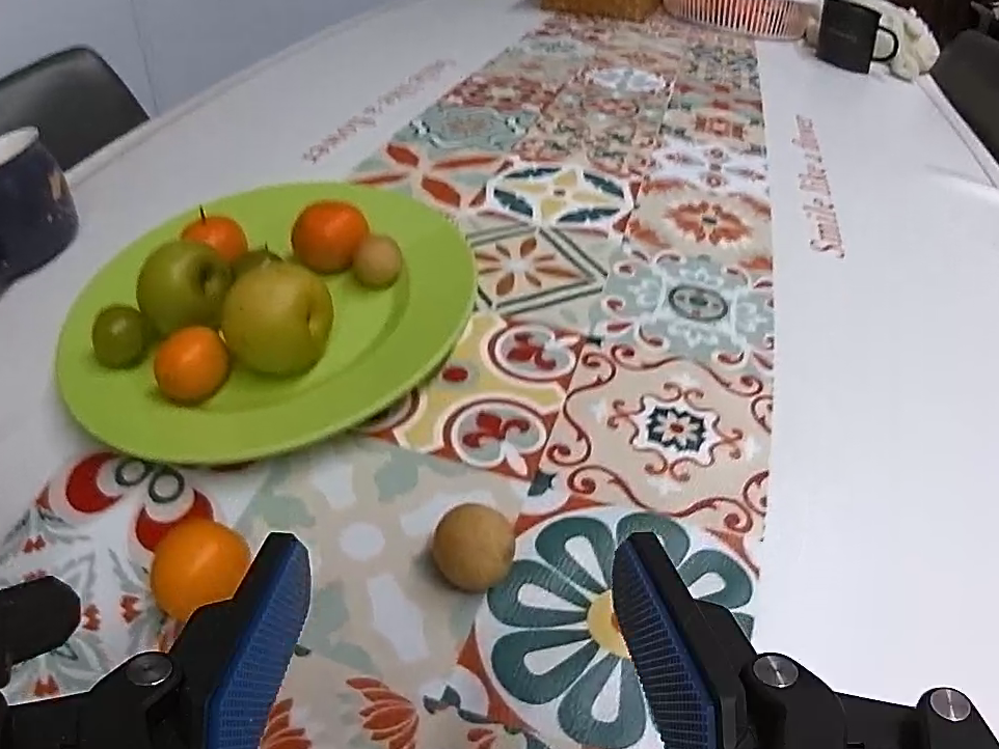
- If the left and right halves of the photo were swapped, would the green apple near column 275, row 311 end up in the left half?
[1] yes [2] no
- [2] no
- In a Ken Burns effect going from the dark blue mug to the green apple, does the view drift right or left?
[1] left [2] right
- [2] right
